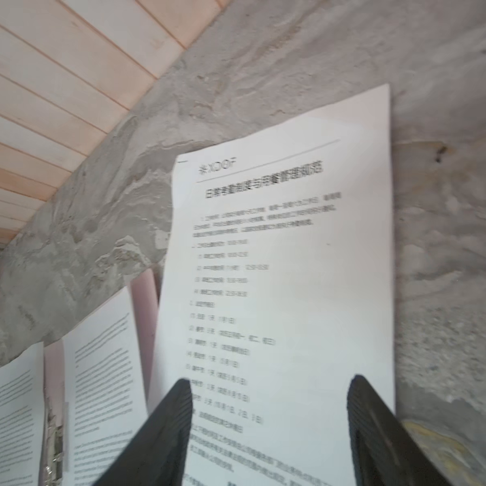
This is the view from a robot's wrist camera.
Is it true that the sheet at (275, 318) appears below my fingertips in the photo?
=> No
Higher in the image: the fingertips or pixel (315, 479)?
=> The fingertips
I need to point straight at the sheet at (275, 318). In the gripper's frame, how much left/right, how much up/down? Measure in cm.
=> 1.1 cm to the right and 4.7 cm down
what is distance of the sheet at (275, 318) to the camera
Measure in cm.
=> Approximately 19.3 cm
